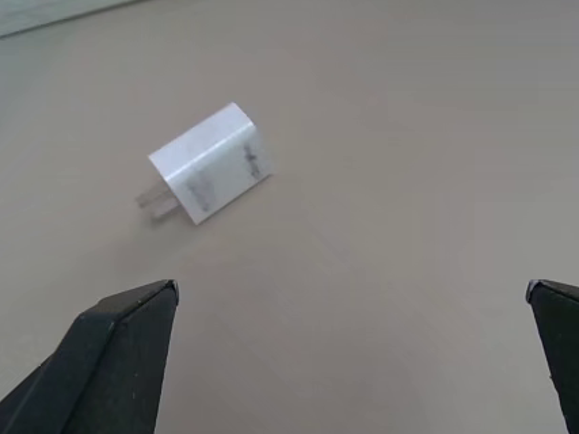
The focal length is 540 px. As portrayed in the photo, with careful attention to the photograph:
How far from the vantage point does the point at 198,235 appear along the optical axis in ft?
0.786

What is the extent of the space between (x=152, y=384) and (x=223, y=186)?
6.20 inches

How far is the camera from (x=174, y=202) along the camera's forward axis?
24.4 cm

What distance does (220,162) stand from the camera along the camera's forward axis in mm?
230

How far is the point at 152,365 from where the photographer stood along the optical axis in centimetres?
8.7

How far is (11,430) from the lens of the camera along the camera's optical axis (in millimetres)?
59

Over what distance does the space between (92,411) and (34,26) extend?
14.10 inches

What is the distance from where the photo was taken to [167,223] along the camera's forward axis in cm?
24.7

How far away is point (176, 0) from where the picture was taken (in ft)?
1.120

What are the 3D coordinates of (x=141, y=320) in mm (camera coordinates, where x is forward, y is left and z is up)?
(83, 23, -16)

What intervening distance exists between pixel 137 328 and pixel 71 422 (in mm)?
22

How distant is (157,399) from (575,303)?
0.070m

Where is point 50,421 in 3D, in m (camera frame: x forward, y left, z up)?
(0.059, 0.027, -0.023)

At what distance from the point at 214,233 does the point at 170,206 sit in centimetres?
2.5

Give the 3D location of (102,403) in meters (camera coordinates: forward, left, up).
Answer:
(0.067, 0.024, -0.024)

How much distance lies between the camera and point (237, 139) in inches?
9.04

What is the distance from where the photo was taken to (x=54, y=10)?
350 millimetres
